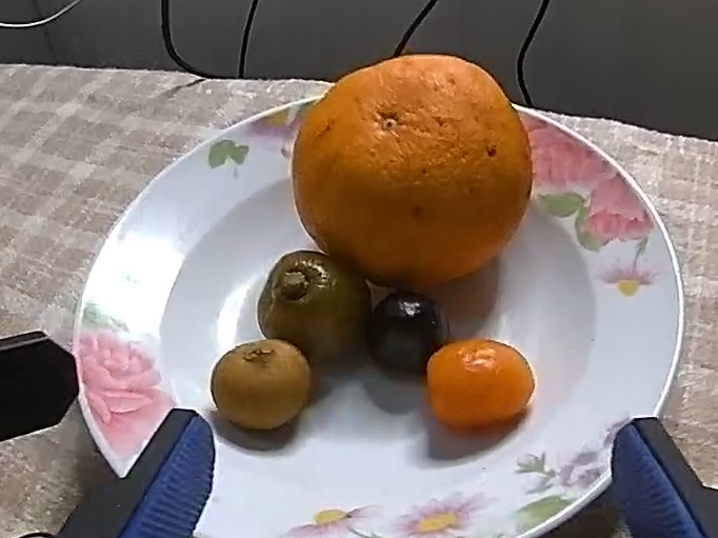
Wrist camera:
Considering only width, is the dark round fruit near (x=404, y=327) narrow enough to pass between fingers opened to 0.01 meters?

no

Please state how far the dark round fruit near (x=404, y=327) has to travel left/right, up/down and forward/back, in directions relative to the camera, to get to the white floral plate near (x=363, y=490). (Unit: metres)

left by 0.01 / down by 0.04 / back by 0.02

